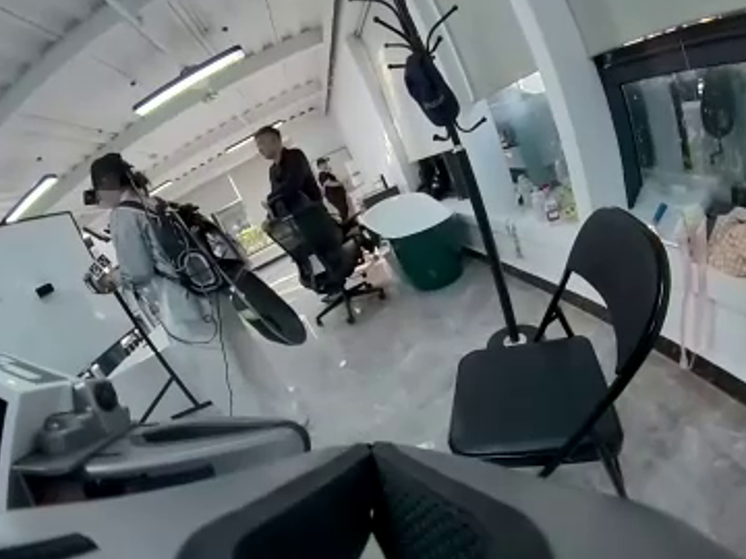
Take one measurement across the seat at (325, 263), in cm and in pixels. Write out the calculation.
Actual span ≈ 63.3 cm
Edges: (301, 277), (363, 242)
Span in the image = √((363 − 301)² + (277 − 242)²) = 71 px
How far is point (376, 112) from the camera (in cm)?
341.6
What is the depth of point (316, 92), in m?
4.604
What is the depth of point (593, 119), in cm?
101.2
